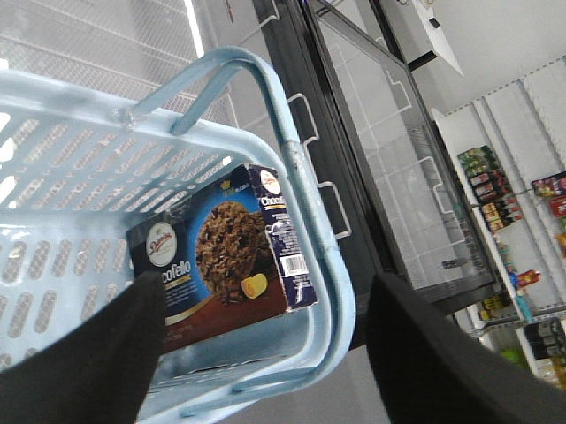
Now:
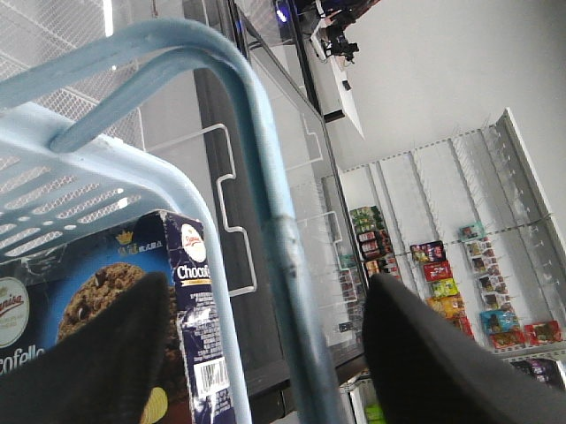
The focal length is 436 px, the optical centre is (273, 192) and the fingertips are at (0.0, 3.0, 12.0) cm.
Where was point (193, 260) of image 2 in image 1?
[271, 193]
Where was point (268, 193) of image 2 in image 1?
[281, 131]
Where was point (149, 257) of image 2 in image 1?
[242, 194]
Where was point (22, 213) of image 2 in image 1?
[161, 179]
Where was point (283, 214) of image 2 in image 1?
[289, 139]
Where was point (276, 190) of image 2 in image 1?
[284, 128]
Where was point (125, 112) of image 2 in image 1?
[211, 101]
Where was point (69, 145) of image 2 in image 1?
[182, 129]
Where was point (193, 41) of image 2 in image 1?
[235, 56]
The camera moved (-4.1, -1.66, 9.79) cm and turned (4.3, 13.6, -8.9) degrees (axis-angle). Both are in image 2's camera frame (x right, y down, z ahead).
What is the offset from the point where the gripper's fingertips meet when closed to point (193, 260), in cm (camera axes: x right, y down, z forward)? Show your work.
In image 1: (271, 193)
Lens distortion: small
Corrected for the turn = (271, 193) rotated by (-4.3, -13.6, 8.9) degrees = (163, 218)
Disparity in y = 218 − 260 = -42 px
Pixels from centre = 218 − 192 = 26 px
Depth = (focal length × move down − pixels from centre × move ahead) / disparity = (436 × (-1.66) − 26 × 9.79) / (-42) = (-723.76 − 254.54) / (-42) = -978.3 / (-42) = 23.3 cm
Right of the camera = (x − centre x) × depth / focal length = (193 − 273) × 23.3 / 436 = -4.3 cm
Down from the camera = (y − centre y) × depth / focal length = (260 − 192) × 23.3 / 436 = 3.6 cm
Offset = (right, down, depth) − fingertips = (-4.3, 3.6, 23.3) − (0.0, 3.0, 12.0) = (-4.3, 0.6, 11.3) cm
Would the fingertips close on that exact spot? no
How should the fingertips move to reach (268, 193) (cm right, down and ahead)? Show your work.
In image 1: (281, 131)
Lens distortion: small
Corrected for the turn = (281, 131) rotated by (-4.3, -13.6, 8.9) degrees = (184, 157)
Disparity in x = 184 − 268 = -84 px
Pixels from centre = 184 − 273 = -89 px
Depth = (focal length × move right − pixels from centre × move ahead) / disparity = (436 × (-4.1) − (-89) × 9.79) / (-84) = (-1787.6 − (-871.31)) / (-84) = -916.29 / (-84) = 10.9 cm
Right of the camera = (x − centre x) × depth / focal length = (268 − 273) × 10.9 / 436 = -0.1 cm
Down from the camera = (y − centre y) × depth / focal length = (193 − 192) × 10.9 / 436 = 0.0 cm
Offset = (right, down, depth) − fingertips = (-0.1, 0.0, 10.9) − (0.0, 3.0, 12.0) = (-0.1, -3.0, -1.1) cm
Would the fingertips close on that exact spot? no
